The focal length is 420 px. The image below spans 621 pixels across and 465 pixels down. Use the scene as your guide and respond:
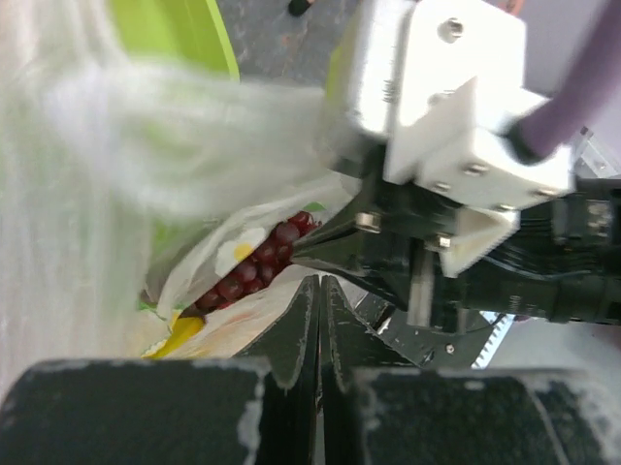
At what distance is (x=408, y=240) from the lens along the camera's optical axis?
138 mm

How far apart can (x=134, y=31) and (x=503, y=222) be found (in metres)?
0.440

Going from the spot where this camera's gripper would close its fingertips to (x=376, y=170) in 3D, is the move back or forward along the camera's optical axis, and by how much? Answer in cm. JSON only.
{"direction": "back", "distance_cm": 5.6}

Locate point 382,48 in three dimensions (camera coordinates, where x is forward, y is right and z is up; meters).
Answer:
(0.092, 0.016, 0.041)

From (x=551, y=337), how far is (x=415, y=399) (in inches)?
22.64

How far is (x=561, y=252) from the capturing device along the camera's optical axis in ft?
0.462

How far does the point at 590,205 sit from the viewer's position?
140 millimetres

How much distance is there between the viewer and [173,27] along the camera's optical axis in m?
0.433

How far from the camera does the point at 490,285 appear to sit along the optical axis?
0.150 meters

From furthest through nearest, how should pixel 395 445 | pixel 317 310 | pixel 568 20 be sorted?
pixel 568 20
pixel 317 310
pixel 395 445

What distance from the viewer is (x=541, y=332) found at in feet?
1.668

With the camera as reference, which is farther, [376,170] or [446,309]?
[446,309]

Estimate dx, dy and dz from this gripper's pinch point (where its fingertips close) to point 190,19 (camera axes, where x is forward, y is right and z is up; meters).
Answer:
(0.256, -0.118, 0.223)

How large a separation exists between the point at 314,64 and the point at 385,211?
43.6 cm

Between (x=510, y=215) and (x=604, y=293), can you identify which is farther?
(x=604, y=293)

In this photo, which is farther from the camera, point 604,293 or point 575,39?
point 575,39

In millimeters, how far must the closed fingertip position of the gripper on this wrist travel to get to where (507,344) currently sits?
425

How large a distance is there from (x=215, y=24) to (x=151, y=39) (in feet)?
0.323

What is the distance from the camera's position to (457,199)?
0.292 feet

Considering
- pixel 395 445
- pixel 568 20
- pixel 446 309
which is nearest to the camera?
pixel 395 445

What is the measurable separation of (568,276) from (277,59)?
0.413 metres

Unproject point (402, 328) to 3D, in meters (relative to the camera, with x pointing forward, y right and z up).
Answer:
(0.443, 0.098, -0.103)

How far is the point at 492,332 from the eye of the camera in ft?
1.574

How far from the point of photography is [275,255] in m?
0.342

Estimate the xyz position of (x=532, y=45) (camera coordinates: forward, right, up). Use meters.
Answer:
(0.589, 0.319, 0.270)

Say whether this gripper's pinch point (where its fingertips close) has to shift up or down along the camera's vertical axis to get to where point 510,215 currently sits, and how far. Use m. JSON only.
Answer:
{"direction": "up", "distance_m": 0.023}

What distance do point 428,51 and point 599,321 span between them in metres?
0.122
